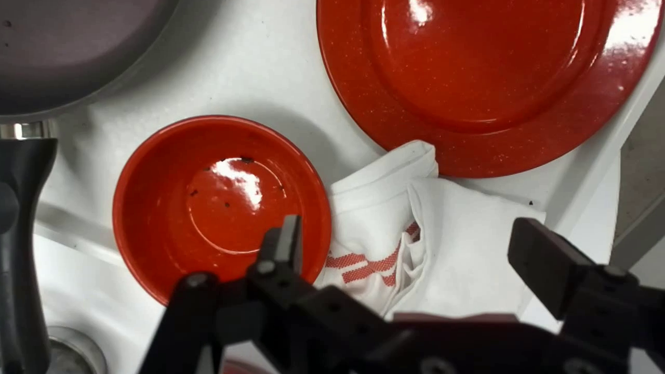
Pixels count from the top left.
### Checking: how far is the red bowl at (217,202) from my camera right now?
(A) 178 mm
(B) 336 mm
B

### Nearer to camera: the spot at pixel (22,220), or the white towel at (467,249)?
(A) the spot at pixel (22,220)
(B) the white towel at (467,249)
A

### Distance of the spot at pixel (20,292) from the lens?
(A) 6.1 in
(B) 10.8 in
B

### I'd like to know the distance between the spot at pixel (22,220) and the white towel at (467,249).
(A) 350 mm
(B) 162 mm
A

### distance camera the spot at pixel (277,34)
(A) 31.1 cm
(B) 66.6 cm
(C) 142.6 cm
A

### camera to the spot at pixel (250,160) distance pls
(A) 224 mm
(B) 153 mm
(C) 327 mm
C

